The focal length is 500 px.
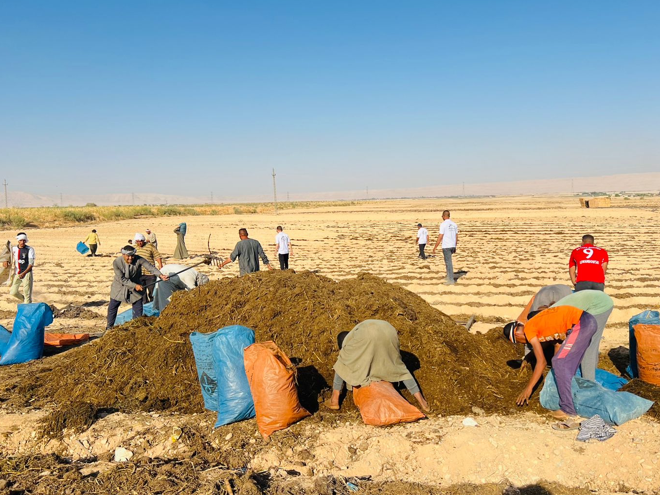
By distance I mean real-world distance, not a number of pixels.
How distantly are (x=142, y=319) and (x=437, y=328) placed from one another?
12.9 feet

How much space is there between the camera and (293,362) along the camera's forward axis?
19.4 ft

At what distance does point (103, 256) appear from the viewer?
19.9m

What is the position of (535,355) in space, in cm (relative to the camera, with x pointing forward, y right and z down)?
(475, 197, 104)

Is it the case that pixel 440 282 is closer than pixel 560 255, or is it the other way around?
pixel 440 282

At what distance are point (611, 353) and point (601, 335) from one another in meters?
2.65

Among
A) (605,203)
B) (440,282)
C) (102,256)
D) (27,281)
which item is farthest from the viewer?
(605,203)

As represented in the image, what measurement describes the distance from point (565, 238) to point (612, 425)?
67.4ft

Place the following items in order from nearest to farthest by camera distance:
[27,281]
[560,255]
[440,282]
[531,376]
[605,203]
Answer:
[531,376] → [27,281] → [440,282] → [560,255] → [605,203]

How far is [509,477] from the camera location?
4.03 metres

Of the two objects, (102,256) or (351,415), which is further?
(102,256)

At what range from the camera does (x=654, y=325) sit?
518 cm

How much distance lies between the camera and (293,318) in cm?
631

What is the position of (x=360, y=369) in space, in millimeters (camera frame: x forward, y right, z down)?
(4973, 307, 1214)

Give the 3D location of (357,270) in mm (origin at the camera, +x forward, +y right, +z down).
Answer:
(15427, 846, 715)

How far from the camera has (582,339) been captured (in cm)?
462

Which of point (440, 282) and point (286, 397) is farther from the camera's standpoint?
point (440, 282)

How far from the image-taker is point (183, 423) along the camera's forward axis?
508cm

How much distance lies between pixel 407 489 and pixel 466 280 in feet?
31.2

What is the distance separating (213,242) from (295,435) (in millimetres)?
22935

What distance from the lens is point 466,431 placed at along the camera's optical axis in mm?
4557

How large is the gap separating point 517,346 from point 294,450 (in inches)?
132

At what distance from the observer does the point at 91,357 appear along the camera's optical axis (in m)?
6.04
